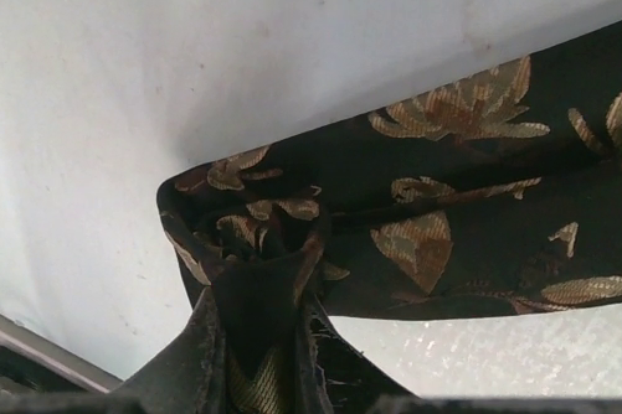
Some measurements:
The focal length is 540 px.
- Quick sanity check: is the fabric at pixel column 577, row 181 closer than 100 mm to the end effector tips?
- yes
